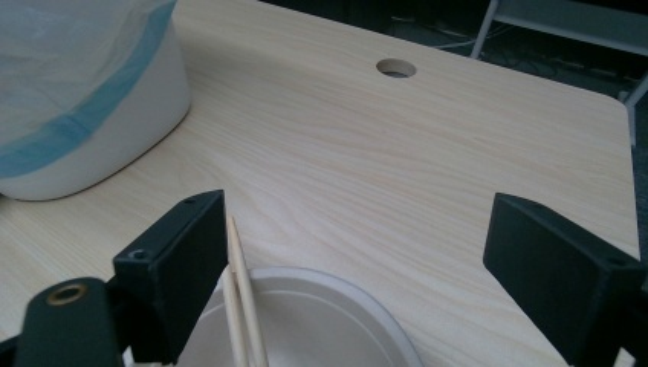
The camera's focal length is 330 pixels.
Length of the straight line joining the bowl at (321, 321) and pixel (375, 87)? Reply in plain English.
=> The actual distance between the bowl at (321, 321) and pixel (375, 87) is close to 11.0 inches.
How long would a straight line from the chopsticks at (243, 306) to pixel (106, 156) be? Reply in plain English.
=> A string stretched from the chopsticks at (243, 306) to pixel (106, 156) would measure 7.2 inches.
For this image, is the bowl at (321, 321) less than 20 inches away from the camera?
=> Yep
